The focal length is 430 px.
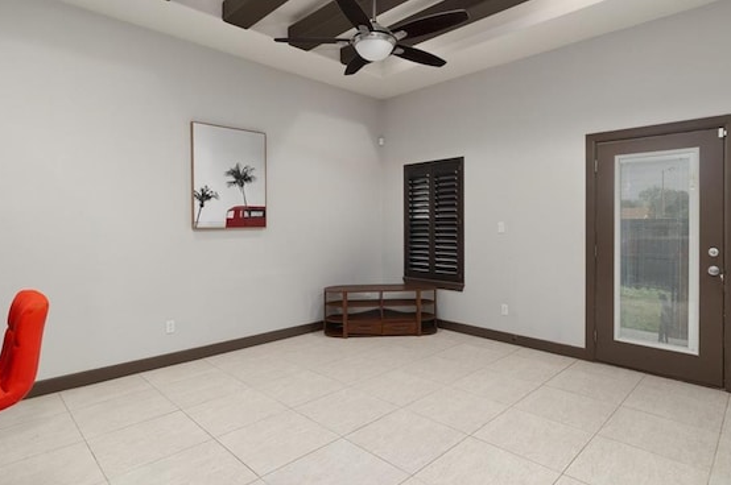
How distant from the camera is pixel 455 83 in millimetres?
5084

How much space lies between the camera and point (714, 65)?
128 inches

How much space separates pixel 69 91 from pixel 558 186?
445 cm

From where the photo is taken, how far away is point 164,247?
404cm

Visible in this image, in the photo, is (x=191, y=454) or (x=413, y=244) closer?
(x=191, y=454)

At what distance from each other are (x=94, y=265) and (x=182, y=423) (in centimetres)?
162

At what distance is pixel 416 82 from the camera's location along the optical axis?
5.21 m

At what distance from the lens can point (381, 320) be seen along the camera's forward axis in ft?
16.8

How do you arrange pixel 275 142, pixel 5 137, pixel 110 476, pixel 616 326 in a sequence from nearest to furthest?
pixel 110 476 < pixel 5 137 < pixel 616 326 < pixel 275 142

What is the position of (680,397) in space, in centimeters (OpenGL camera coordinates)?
(241, -119, -321)

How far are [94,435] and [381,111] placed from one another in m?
4.89

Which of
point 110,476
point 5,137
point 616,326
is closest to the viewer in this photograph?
point 110,476

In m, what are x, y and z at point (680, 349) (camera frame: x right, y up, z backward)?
(2.66, -0.91, -3.53)

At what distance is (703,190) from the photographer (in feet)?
11.0

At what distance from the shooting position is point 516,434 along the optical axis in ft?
8.85

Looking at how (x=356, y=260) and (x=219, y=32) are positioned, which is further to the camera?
(x=356, y=260)

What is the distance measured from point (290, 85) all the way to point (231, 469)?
403cm

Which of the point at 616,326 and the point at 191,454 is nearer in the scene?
the point at 191,454

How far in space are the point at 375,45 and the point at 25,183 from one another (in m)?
2.83

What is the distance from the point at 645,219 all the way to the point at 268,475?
360 cm

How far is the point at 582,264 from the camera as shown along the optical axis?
13.4 ft

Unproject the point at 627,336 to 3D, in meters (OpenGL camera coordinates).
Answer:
(2.41, -0.86, -3.85)

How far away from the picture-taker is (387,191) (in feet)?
19.8
